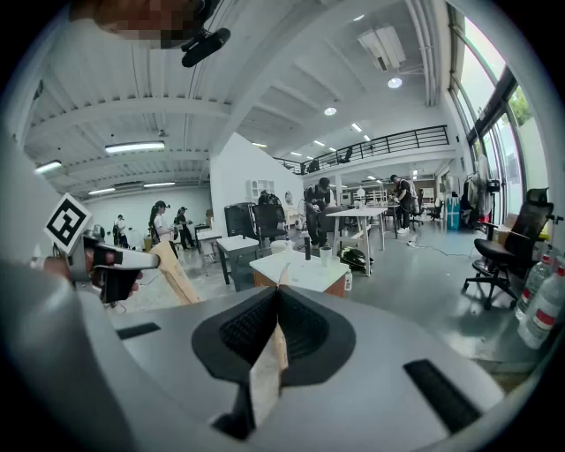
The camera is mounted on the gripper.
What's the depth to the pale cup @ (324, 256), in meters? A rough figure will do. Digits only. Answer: 0.8
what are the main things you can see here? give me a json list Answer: ["gripper", "black and white square marker", "tables", "office chair", "large plastic bottles", "people", "windows", "ceiling lights", "balcony railing"]
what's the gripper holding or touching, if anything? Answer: a thin, flat, light tan piece
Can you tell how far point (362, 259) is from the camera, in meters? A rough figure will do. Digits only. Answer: 1.5
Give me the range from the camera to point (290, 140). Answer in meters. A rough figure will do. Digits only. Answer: 7.2
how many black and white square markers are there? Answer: there's one black and white square marker.
